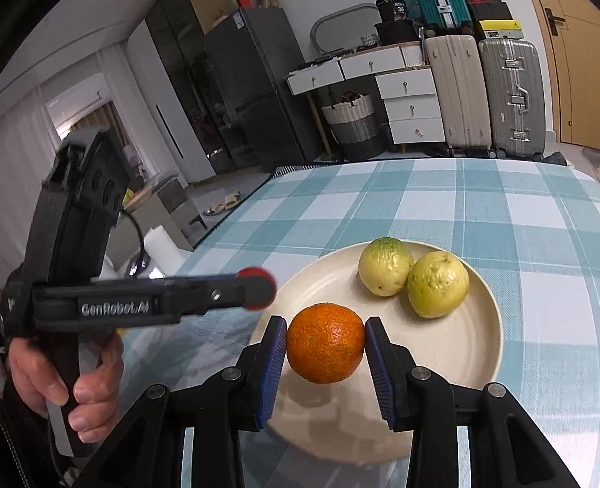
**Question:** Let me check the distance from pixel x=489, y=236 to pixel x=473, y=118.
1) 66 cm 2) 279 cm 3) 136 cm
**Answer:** 3

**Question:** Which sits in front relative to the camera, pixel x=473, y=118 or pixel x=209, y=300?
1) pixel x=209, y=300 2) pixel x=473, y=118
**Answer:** 1

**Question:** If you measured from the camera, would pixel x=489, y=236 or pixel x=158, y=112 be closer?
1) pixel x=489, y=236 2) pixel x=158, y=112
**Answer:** 1

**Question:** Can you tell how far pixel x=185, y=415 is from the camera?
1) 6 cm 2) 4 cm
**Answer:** 1

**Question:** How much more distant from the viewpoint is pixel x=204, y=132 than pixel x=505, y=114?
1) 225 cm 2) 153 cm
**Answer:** 2

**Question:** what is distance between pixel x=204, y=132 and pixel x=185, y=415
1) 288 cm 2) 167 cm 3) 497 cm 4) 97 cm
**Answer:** 1

